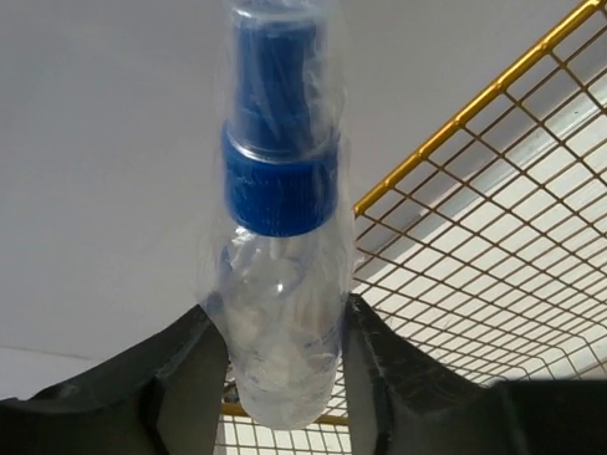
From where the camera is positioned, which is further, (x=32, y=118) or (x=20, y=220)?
(x=20, y=220)

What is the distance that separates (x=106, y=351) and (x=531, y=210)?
474mm

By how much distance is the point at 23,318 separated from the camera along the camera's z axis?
0.484 meters

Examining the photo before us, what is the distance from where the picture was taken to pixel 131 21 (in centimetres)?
27.8

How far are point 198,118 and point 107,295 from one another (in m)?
0.232

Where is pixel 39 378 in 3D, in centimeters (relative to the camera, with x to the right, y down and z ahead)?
(-28.8, 16.4, 51.9)

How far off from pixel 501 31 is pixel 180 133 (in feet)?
0.740

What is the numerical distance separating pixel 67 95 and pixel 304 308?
0.808 feet

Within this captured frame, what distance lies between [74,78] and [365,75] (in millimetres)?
184

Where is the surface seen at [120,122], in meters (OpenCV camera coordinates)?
(-0.122, -0.070, 0.327)

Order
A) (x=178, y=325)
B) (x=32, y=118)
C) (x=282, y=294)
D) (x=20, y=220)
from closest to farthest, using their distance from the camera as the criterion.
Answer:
(x=178, y=325) < (x=282, y=294) < (x=32, y=118) < (x=20, y=220)

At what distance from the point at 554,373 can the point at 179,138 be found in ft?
0.982

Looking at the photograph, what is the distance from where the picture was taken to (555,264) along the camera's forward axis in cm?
33.8

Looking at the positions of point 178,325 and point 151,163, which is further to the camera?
point 151,163

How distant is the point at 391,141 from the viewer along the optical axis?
381 millimetres

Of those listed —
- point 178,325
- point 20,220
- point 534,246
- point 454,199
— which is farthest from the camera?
point 454,199

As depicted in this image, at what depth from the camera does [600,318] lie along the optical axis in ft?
1.005

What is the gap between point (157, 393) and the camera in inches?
3.06

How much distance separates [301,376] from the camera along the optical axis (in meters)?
0.152

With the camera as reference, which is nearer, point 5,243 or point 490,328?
point 490,328

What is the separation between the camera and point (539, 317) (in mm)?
337

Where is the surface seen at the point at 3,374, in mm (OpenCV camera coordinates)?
(-315, 154, 499)

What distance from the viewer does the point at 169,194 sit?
387mm
